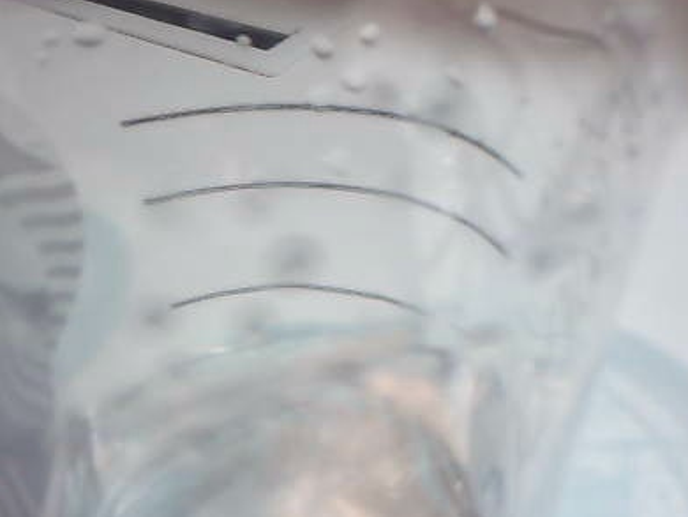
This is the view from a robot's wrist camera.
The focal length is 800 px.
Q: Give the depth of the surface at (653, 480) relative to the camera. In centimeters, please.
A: Around 15.2 centimeters
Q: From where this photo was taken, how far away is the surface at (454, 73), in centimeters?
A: Around 28.9 centimeters
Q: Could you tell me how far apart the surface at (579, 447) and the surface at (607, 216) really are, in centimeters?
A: Around 7.9 centimeters
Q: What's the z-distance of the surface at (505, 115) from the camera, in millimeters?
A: Around 267 millimeters
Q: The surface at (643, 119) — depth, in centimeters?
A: Around 24.7 centimeters
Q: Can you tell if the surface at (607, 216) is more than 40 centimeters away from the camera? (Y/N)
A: N
